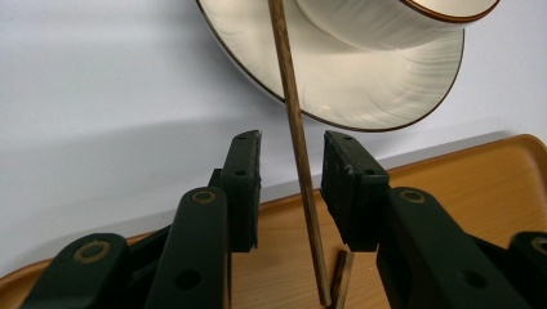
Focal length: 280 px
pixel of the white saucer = <360, 83>
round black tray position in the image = Round black tray not found.
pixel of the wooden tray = <465, 174>
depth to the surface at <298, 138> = 10.8 cm.
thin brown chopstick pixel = <293, 116>
